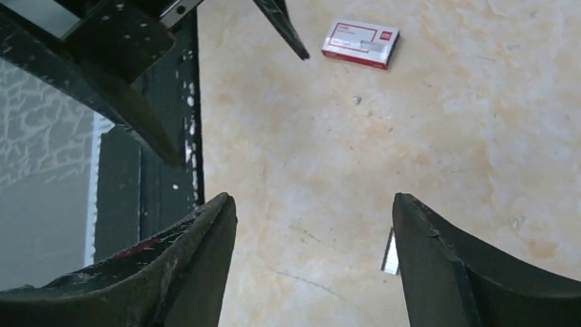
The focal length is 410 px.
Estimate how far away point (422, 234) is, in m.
0.107
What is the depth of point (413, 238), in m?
0.118
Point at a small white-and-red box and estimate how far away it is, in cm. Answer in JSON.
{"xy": [358, 42], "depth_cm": 39.8}
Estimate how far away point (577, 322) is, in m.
0.047
